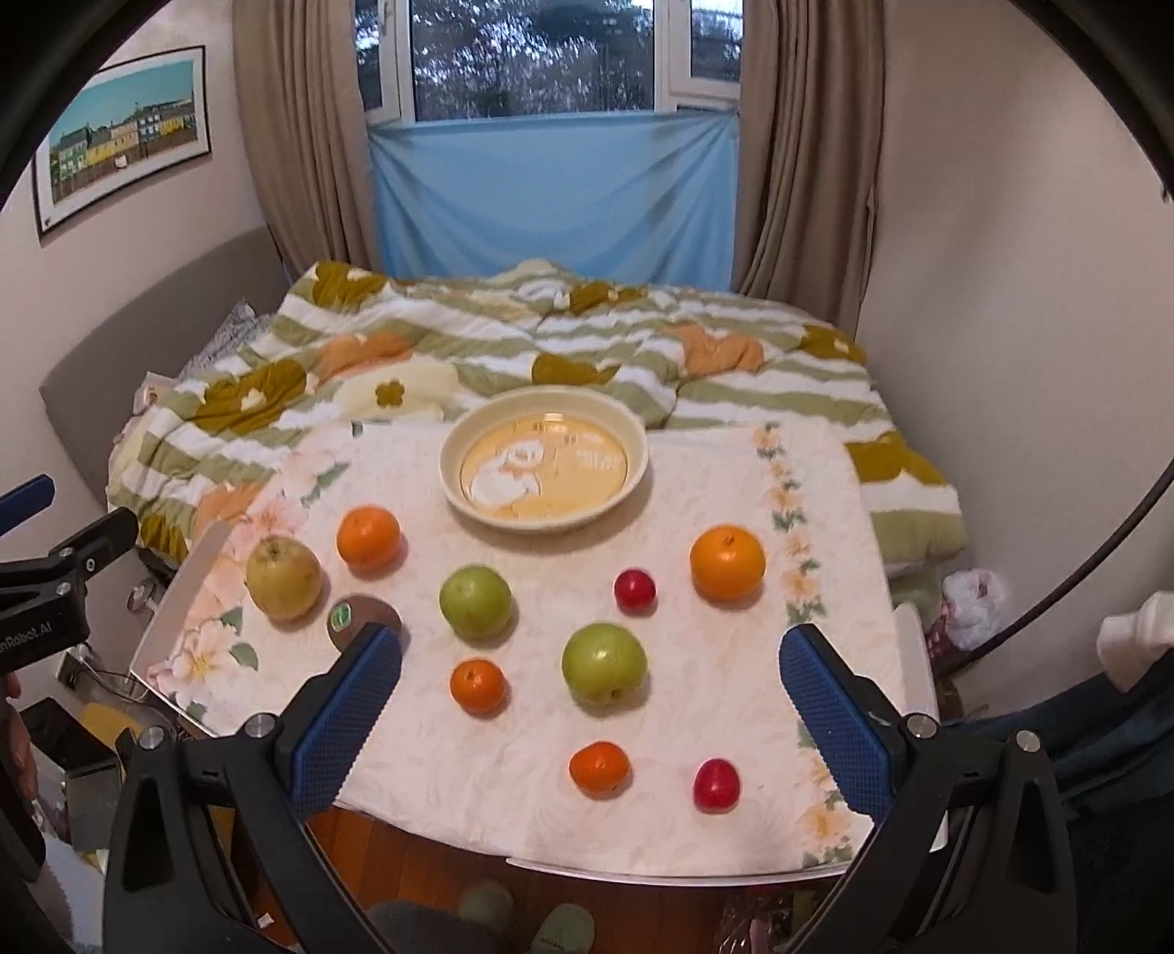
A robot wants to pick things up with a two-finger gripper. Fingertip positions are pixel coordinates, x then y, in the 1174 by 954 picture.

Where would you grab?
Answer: [[336, 570], [411, 525]]

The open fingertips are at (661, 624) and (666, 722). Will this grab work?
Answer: No

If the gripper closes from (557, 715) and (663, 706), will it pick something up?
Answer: No

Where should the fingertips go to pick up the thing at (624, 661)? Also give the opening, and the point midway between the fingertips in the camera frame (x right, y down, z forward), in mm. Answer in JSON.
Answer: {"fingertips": [[548, 669], [660, 671]], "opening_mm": 74, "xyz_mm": [10, 113, 285]}

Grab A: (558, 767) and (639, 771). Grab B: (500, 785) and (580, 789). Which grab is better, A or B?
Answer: A

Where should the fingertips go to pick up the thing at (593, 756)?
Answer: [[553, 769], [645, 771]]

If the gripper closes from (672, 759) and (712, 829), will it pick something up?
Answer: No

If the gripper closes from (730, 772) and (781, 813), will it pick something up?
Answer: No

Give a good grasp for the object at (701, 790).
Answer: [[693, 752], [735, 820]]

